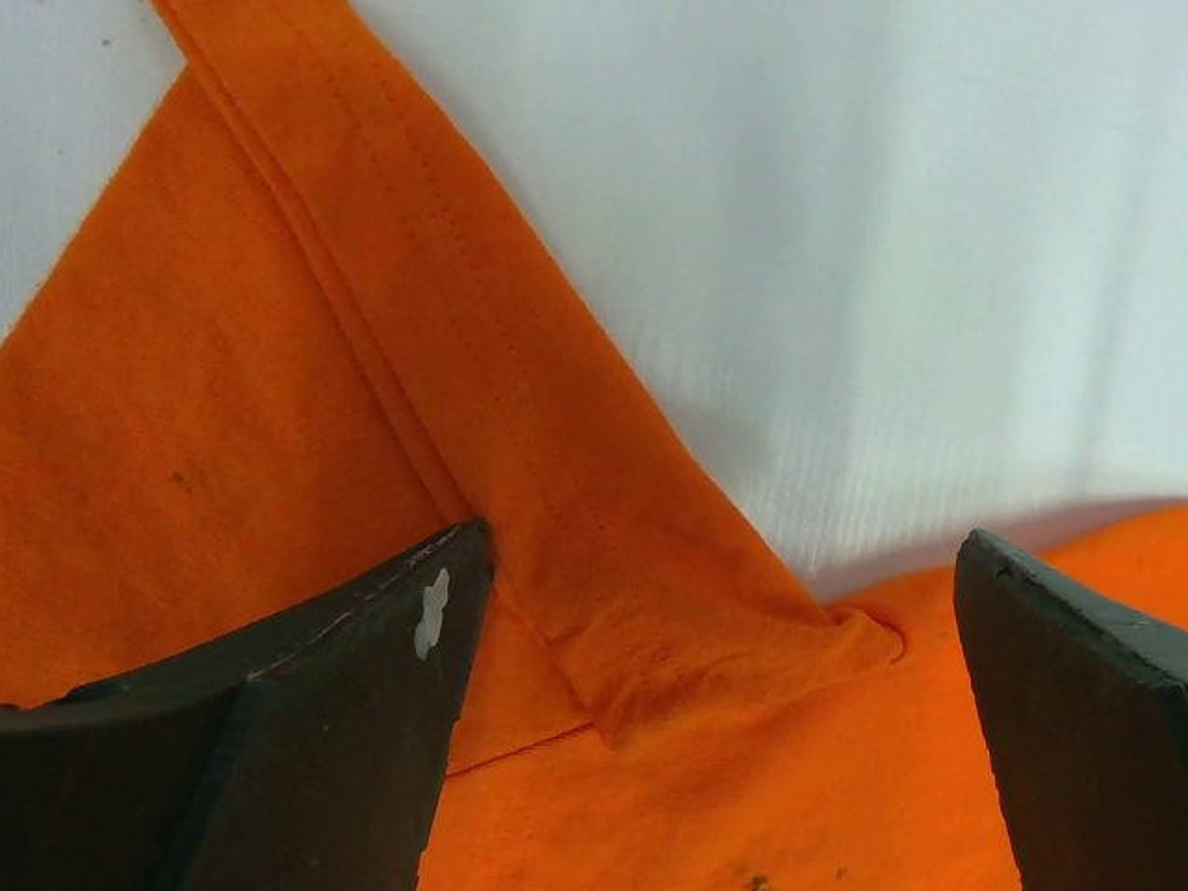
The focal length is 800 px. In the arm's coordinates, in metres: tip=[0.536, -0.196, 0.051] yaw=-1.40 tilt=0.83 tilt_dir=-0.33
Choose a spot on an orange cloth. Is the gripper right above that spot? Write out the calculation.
Orange cloth: pixel (309, 372)
Where the gripper would land: (671, 526)
Error right in the picture ≈ -0.065 m
Error up in the picture ≈ 0.035 m
Picture right, in the arm's axes = (cos(yaw), sin(yaw)) = (cos(-1.40), sin(-1.40)) = (0.170, -0.985)
Picture up, in the arm's axes = (-sin(yaw), cos(yaw)) = (0.985, 0.170)
Move = error right · picture right + error up · picture up = -0.065 · (0.170, -0.985) + 0.035 · (0.985, 0.170) = (0.023, 0.070) m
Goal = tip + move = (0.536, -0.196) + (0.023, 0.070) = (0.559, -0.126) m
Distance to move = √(0.023² + 0.070²) = 0.074 m
Lined up (within 0.02 m)? 0.074 ≥ 0.02, so no
